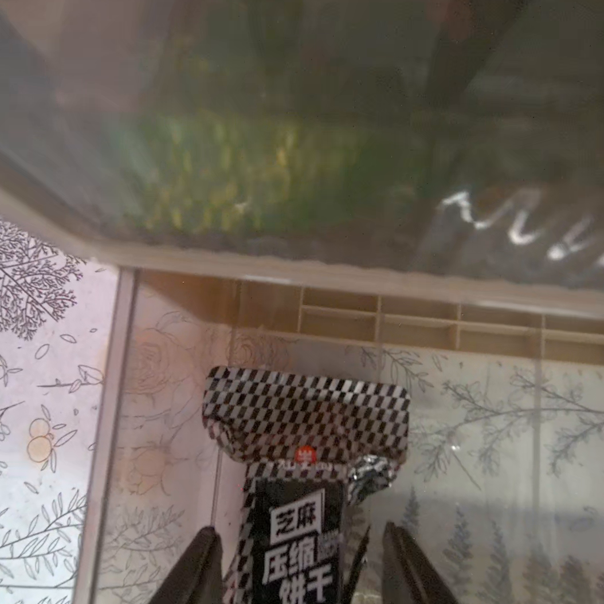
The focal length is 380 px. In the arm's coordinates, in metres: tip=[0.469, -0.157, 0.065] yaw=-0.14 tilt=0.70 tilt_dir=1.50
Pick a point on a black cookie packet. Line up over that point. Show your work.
Black cookie packet: at (293, 556)
Going straight down, the gripper lands at: (309, 526)
Error right in the image: about -0.004 m
Error up in the image: about -0.007 m
Image right, in the arm's axes = (cos(yaw), sin(yaw)) = (cos(-0.14), sin(-0.14)) = (0.990, -0.140)
Image up, in the arm's axes = (-sin(yaw), cos(yaw)) = (0.140, 0.990)
Move = error right * image right + error up * image up = -0.004 * (0.990, -0.140) + (-0.007) * (0.140, 0.990) = (-0.005, -0.006) m
Goal = tip + move = (0.469, -0.157) + (-0.005, -0.006) = (0.464, -0.163) m
Length of the move = sqrt((-0.005)^2 + (-0.006)^2) = 0.008 m
Already lined up (within 0.02 m)? 0.008 < 0.02, so yes
